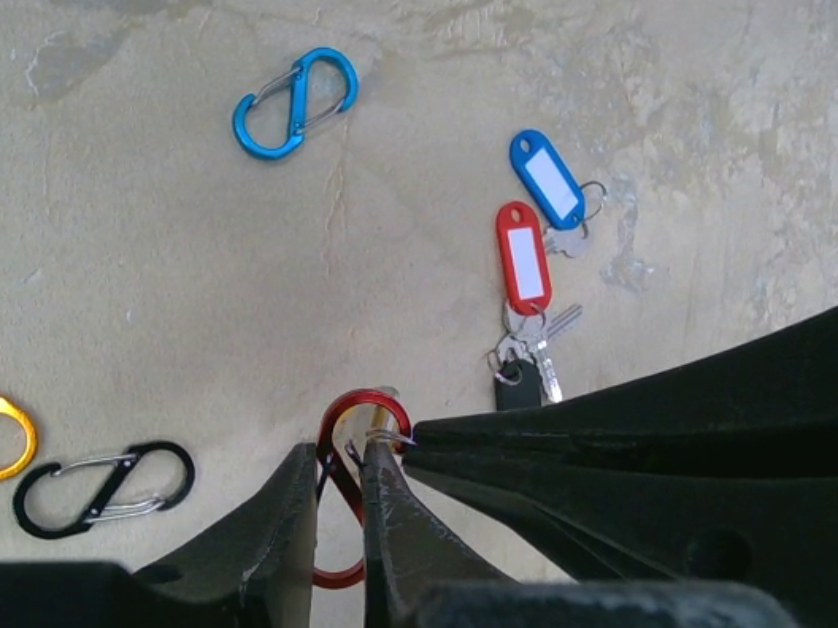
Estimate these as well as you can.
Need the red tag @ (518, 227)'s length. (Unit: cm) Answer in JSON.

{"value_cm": 4.8}

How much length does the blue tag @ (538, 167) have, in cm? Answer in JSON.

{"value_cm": 4.9}

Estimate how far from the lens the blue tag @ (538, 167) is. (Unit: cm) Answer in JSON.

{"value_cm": 26.5}

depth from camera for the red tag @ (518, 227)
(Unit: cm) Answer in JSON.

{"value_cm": 26.1}

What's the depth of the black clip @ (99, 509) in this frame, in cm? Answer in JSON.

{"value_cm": 18.5}

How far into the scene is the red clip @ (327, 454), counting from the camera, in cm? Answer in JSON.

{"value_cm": 13.7}

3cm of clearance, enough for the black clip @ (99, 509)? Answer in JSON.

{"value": true}

